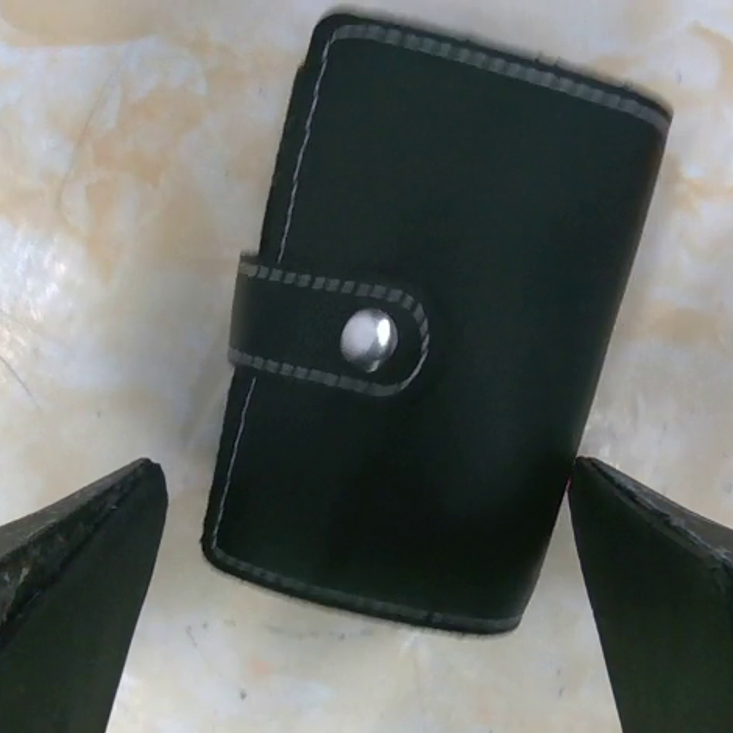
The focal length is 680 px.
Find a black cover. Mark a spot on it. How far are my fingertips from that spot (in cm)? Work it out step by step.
Where the fingertips would meet: at (367, 472), depth ≈ 14.9 cm
Black cover: at (470, 159), depth ≈ 11.6 cm
Ahead = object depth − fingertip depth = 11.6 − 14.9 = -3.3 cm
Right of the fingertips ≈ 1.9 cm
Down from the fingertips ≈ -5.8 cm
Straight-line distance = √(ahead² + right² + down²) = √((-3.3)² + 1.9² + (-5.8)²) = 6.9 cm
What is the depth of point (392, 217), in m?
0.12
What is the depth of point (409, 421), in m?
0.12
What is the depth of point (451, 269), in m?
0.12
